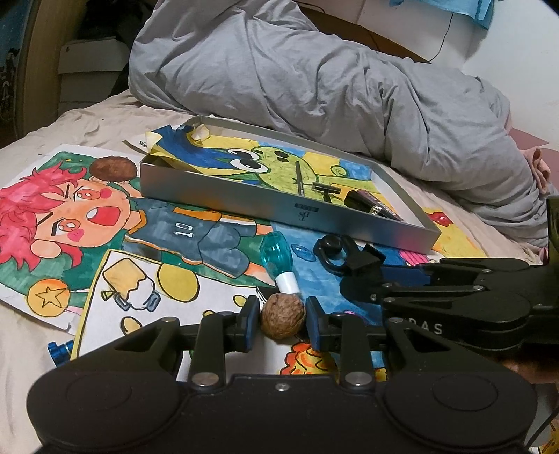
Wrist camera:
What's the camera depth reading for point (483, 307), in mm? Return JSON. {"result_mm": 101}
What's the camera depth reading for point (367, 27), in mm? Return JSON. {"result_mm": 974}
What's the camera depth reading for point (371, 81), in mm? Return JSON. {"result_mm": 527}
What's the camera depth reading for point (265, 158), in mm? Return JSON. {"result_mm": 402}
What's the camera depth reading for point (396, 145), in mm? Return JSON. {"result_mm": 576}
